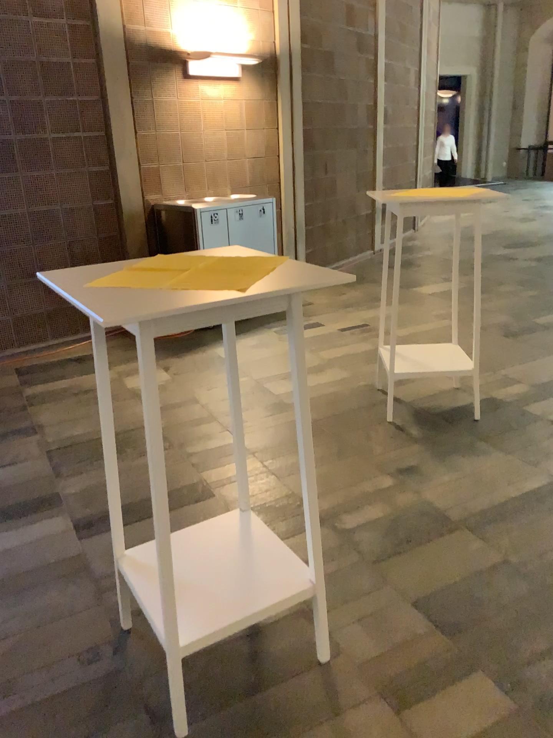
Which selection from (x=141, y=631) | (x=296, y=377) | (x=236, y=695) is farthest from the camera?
(x=141, y=631)

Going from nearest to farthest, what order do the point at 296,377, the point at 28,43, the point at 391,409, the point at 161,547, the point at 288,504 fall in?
1. the point at 161,547
2. the point at 296,377
3. the point at 288,504
4. the point at 391,409
5. the point at 28,43

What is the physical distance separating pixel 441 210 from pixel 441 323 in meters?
1.92

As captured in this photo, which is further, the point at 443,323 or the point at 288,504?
the point at 443,323

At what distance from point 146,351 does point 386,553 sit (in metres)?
1.44

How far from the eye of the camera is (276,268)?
1.54 meters

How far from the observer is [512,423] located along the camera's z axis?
327 cm

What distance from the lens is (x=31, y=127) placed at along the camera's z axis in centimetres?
448

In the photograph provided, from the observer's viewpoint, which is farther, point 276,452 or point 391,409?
point 391,409

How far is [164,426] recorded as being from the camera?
11.4ft

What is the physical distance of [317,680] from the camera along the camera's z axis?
5.86ft

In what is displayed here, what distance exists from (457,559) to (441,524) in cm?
22

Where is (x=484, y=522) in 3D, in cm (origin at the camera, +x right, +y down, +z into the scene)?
(83, 62, 247)

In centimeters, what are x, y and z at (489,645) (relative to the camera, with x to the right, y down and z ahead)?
(65, 85, 188)

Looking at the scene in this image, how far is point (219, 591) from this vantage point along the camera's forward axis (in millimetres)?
1741

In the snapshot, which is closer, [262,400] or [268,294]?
[268,294]

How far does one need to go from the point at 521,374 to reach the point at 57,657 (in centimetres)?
314

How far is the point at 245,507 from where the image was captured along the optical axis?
6.81 feet

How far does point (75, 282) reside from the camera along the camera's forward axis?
4.82ft

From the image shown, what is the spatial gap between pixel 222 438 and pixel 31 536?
1072mm

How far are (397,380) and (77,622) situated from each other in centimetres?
213

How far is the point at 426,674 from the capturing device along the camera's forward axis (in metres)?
1.79

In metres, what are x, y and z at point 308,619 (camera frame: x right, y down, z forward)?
(0.10, 0.84, 2.03)
